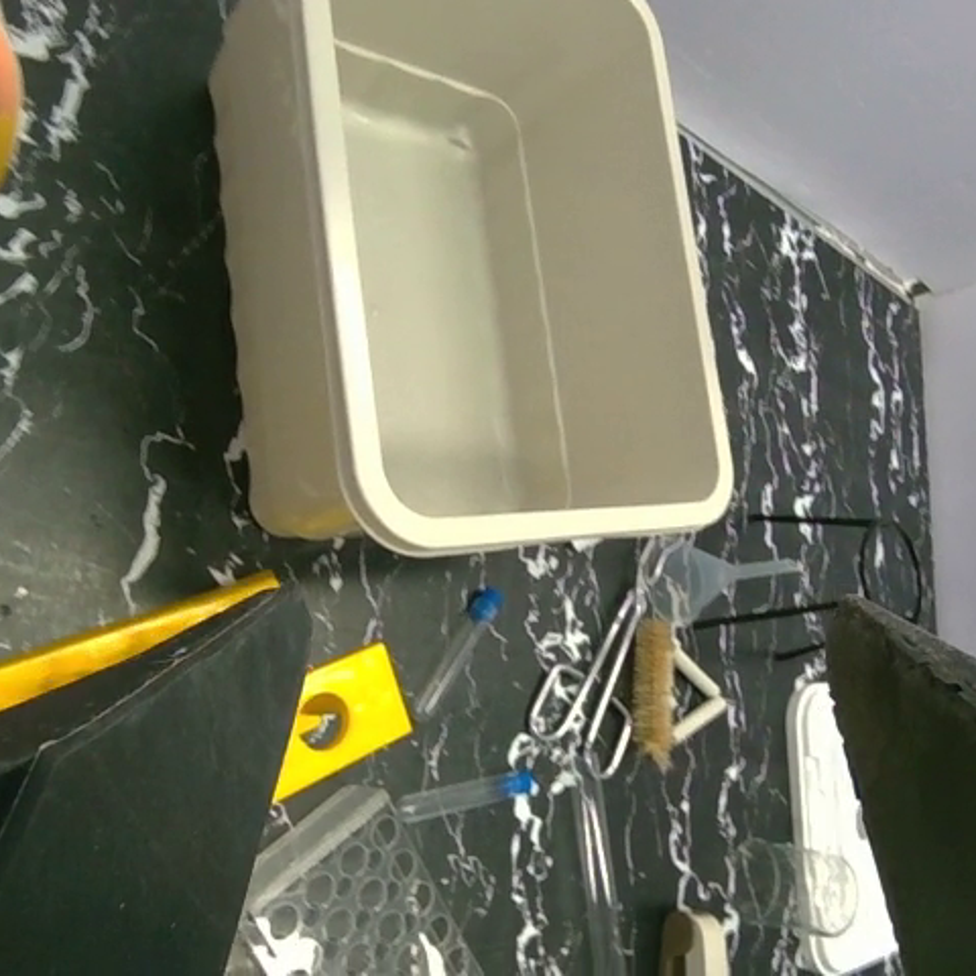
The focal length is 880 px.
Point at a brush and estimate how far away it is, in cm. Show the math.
Location: (651, 669)
Edges: (652, 757), (655, 618)
Size in pixels = √((655 − 652)² + (757 − 618)²) = 139 px
Real size ≈ 8.8 cm
Distance = focal length × real size / size in pixels = 880 × 8.8 / 139 = 55.7 cm
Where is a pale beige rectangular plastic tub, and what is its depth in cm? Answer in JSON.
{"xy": [478, 354], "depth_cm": 53.2}
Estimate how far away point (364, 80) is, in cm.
47.3
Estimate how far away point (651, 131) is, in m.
0.463
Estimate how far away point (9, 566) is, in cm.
34.8
